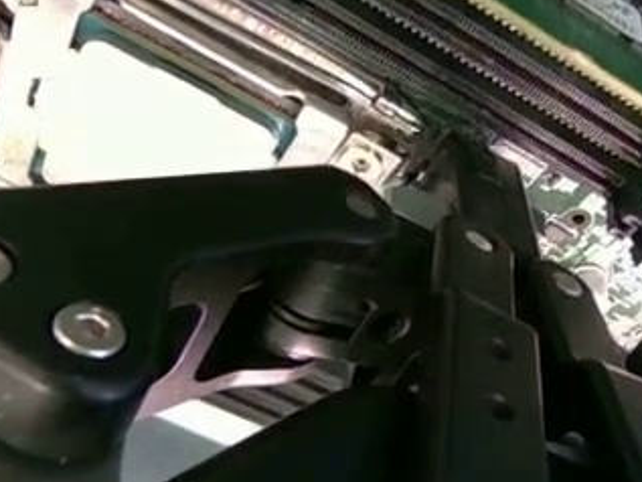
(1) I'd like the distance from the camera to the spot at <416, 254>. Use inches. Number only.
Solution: 4.7
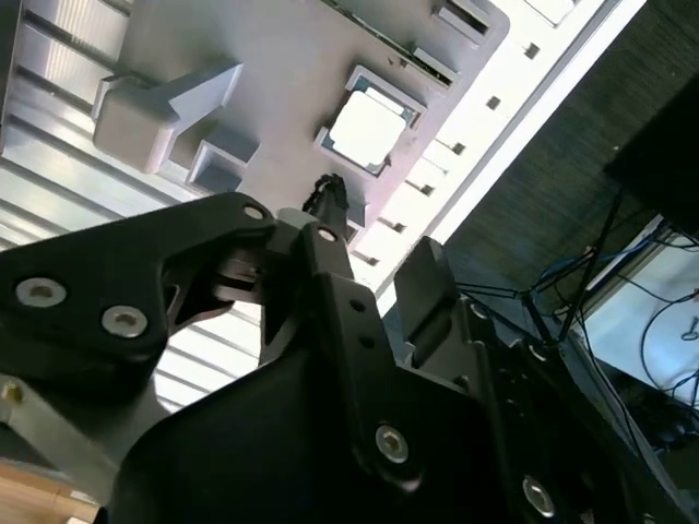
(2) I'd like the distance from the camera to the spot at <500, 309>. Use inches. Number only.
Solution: 52.3
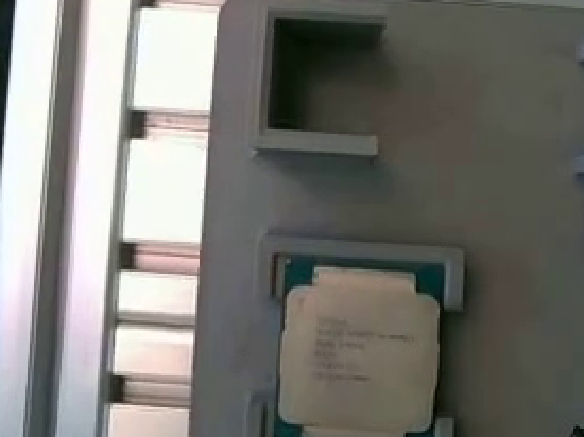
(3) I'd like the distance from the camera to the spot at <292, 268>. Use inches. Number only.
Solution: 9.3
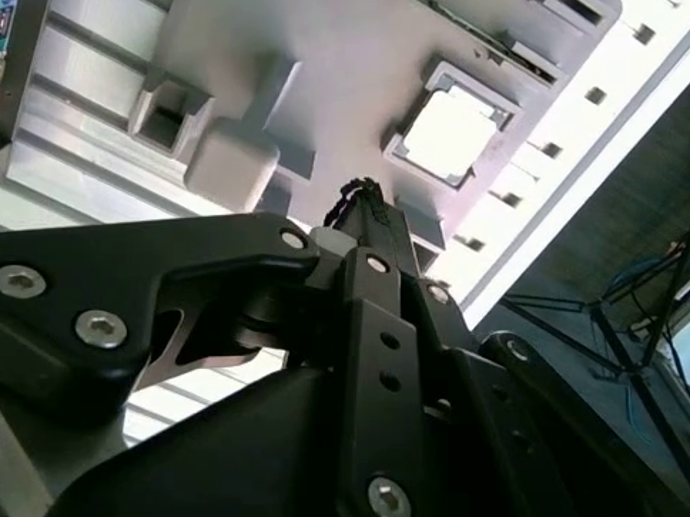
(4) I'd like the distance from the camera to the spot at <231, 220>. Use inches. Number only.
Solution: 4.5
